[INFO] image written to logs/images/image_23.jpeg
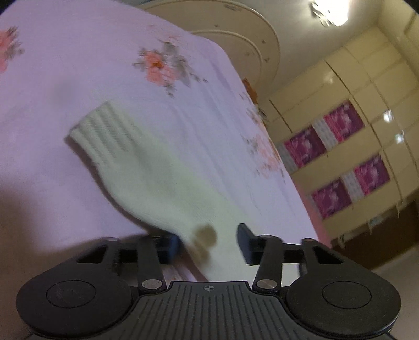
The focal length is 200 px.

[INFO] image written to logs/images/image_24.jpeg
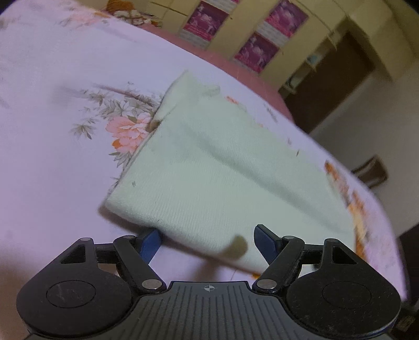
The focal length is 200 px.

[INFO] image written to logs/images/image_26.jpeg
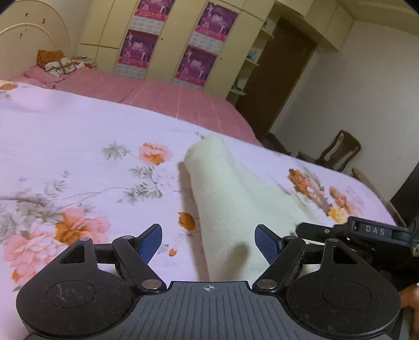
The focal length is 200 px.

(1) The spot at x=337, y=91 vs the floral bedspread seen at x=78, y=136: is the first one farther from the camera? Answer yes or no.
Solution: yes
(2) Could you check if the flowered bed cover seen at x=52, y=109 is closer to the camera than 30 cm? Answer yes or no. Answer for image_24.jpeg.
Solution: yes
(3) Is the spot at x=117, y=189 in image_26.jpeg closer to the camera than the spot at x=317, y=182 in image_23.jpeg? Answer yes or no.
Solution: yes
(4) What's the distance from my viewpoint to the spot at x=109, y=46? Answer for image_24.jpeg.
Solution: 27.6 cm
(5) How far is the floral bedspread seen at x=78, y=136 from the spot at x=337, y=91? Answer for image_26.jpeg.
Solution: 307.6 cm
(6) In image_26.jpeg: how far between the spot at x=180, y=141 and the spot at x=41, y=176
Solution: 24.4 cm
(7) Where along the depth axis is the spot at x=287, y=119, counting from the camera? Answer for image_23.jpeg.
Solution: 226.6 cm
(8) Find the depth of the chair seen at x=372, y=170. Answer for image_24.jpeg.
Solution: 184.5 cm
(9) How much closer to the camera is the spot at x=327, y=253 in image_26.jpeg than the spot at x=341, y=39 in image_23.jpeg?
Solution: 140.6 cm
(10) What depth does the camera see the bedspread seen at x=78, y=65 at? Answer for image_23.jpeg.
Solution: 12.2 cm
